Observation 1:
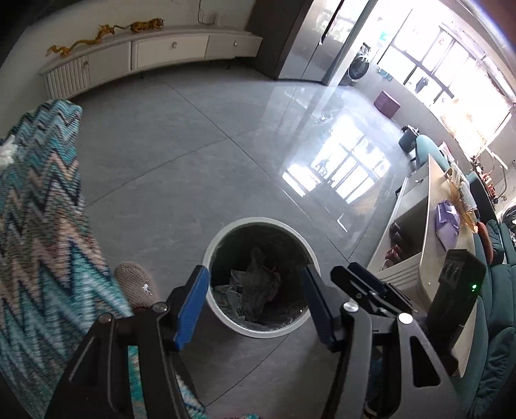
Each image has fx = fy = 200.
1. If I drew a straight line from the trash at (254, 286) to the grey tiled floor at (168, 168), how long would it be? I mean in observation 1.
Straight line: 56.6 cm.
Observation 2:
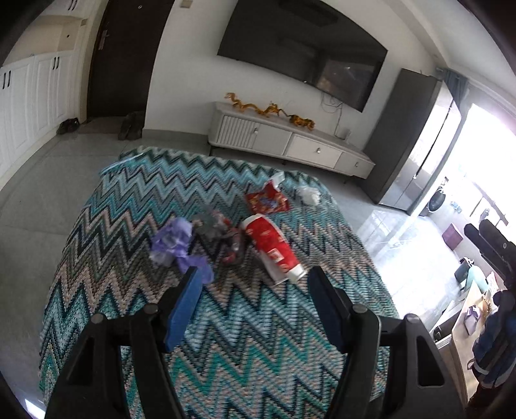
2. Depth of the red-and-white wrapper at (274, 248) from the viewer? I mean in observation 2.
Roughly 28.3 cm from the viewpoint.
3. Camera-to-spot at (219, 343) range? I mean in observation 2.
Close to 19.3 cm.
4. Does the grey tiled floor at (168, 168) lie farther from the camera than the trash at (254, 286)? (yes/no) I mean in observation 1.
yes
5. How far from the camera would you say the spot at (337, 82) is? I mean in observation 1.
Looks like 204.7 cm.
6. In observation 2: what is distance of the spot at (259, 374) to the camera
Around 17.6 cm.
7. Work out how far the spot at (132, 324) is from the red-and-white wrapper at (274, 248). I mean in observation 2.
approx 23.6 cm
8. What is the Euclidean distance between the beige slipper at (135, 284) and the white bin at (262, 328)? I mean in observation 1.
Around 35.0 cm.
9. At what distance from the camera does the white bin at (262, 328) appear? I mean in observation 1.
Roughly 33.0 cm.
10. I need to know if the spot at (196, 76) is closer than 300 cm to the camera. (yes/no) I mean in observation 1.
yes
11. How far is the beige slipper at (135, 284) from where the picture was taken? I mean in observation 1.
Depth: 43.7 cm.
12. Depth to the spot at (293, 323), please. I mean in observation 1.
Somewhere near 32.9 cm.
